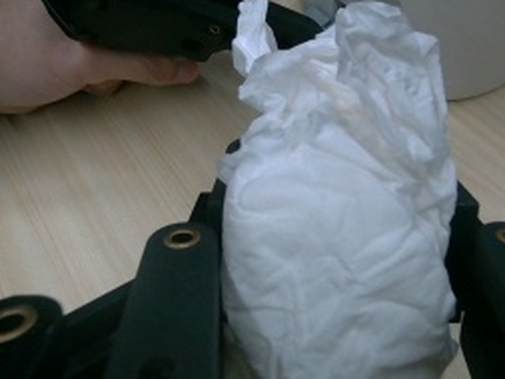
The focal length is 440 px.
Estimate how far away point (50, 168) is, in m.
0.24
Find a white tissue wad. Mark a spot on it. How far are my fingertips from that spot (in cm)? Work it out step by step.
Where the fingertips would meet: pixel (321, 164), depth: about 11.2 cm
White tissue wad: pixel (338, 172), depth: about 7.6 cm
Ahead = object depth - fingertip depth = 7.6 - 11.2 = -3.6 cm
Right of the fingertips: about 0.0 cm
Down from the fingertips: about -0.1 cm
Total distance = sqrt(ahead^2 + right^2 + down^2) = sqrt((-3.6)^2 + 0.0^2 + (-0.1)^2) = 3.6 cm
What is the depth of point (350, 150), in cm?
7.8
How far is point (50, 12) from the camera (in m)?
0.19
